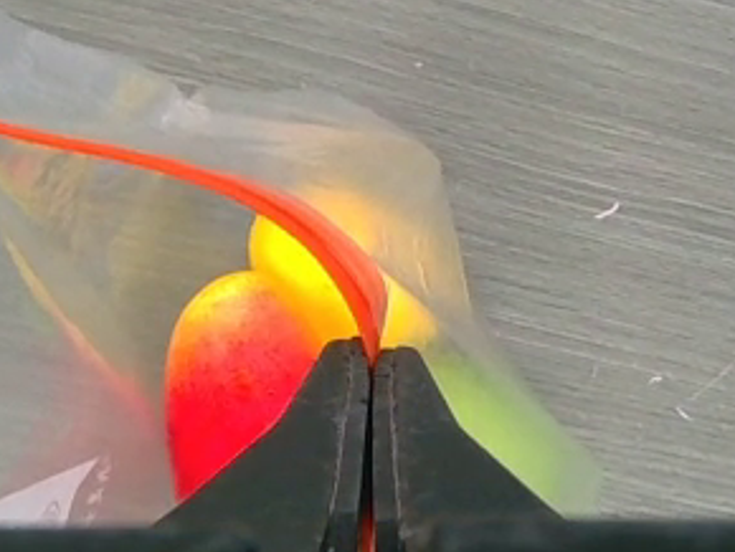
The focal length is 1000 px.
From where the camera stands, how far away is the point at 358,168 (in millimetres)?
409

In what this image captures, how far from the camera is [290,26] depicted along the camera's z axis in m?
0.424

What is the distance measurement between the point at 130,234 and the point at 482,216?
0.475ft

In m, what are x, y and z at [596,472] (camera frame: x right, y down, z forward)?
(0.092, 0.079, 0.400)

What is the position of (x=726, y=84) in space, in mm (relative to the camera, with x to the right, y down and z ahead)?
(159, -85, 436)

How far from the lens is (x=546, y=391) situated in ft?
1.327

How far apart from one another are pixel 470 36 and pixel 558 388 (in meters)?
0.155

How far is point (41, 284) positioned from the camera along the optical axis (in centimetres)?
40.3

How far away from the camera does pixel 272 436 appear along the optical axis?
10.6 centimetres

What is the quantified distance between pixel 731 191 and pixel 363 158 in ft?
0.525

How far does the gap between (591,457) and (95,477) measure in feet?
0.641

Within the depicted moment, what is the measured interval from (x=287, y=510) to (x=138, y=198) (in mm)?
338

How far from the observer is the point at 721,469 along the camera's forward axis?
1.326 feet

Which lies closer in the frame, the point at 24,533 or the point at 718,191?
the point at 24,533

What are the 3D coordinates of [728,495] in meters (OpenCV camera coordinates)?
(0.147, 0.089, 0.403)

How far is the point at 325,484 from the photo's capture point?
0.092m

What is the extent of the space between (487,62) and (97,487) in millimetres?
237

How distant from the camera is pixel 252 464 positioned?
9.7 cm

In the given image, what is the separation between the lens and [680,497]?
1.316 feet
